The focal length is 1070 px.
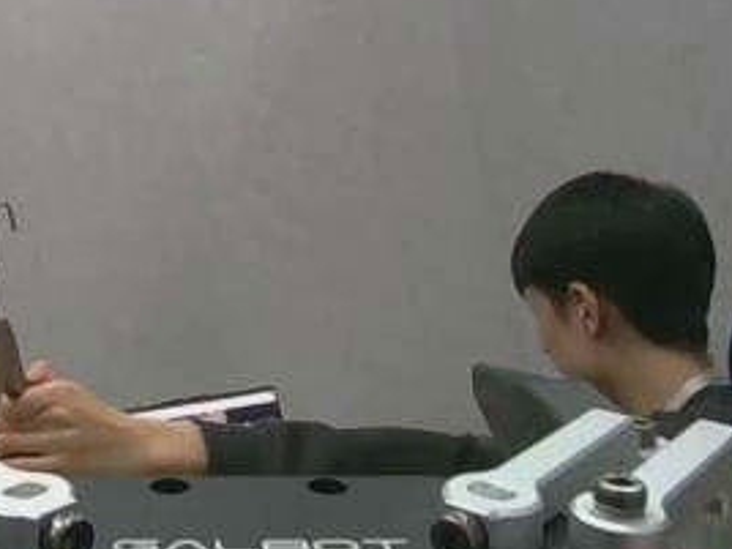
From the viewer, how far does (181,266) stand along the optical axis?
2.203 metres

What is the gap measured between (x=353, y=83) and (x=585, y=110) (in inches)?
21.94

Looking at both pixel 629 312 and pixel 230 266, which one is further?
pixel 230 266

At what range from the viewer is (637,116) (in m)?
1.871

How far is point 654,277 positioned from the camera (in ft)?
3.995

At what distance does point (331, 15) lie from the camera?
2.349 metres

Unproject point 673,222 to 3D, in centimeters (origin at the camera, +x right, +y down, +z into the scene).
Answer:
(32.3, -6.0, 122.3)

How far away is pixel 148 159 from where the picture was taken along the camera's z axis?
86.39 inches

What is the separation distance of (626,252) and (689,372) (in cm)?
14.4

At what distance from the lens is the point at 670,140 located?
179.9cm

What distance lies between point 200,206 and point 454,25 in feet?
2.332

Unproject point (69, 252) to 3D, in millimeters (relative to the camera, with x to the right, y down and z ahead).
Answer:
(-600, -41, 2128)

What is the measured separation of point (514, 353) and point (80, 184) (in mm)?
993

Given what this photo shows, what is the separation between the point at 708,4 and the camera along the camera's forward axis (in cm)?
165.8

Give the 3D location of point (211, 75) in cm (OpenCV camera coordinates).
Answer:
(-32.8, -42.6, 225.0)

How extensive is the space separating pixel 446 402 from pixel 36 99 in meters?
1.072

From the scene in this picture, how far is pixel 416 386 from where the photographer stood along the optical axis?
2355 millimetres

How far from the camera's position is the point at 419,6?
241.8 cm

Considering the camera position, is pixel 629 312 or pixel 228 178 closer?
pixel 629 312

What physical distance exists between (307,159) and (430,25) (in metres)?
0.430
